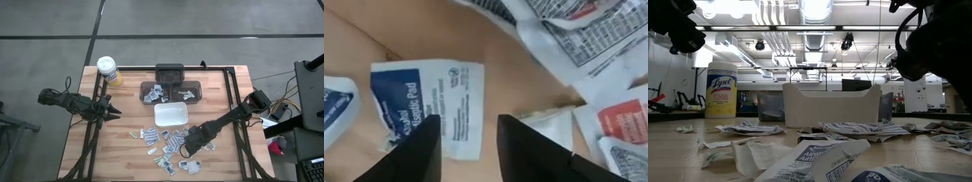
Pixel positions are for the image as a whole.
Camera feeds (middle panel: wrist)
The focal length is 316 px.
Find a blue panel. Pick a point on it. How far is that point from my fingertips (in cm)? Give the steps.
Where the fingertips would meet: pixel (476, 132), depth: about 10.9 cm
Blue panel: pixel (397, 93), depth: about 11.8 cm
Ahead = object depth - fingertip depth = 11.8 - 10.9 = 0.9 cm
Right of the fingertips: about -2.9 cm
Down from the fingertips: about -1.3 cm
Distance = sqrt(ahead^2 + right^2 + down^2) = sqrt(0.9^2 + (-2.9)^2 + (-1.3)^2) = 3.3 cm
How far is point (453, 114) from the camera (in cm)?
12.4
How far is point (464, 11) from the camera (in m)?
0.10
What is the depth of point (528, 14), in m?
0.09
